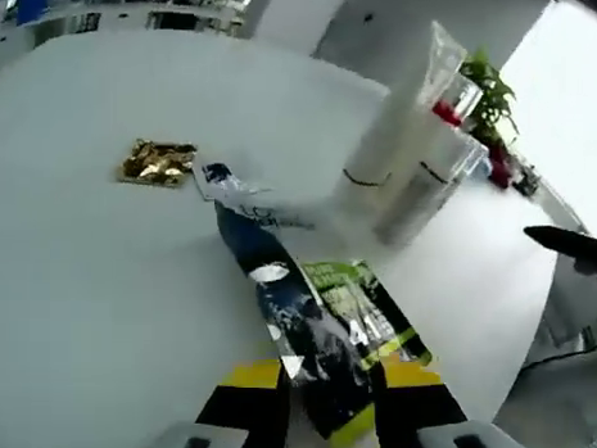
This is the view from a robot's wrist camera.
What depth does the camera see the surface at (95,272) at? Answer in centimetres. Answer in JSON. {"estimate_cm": 12.6}
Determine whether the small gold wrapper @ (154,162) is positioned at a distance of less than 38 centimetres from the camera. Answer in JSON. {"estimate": true}
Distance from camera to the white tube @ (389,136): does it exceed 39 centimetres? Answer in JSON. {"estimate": false}
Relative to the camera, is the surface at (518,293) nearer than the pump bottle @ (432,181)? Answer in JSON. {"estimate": false}
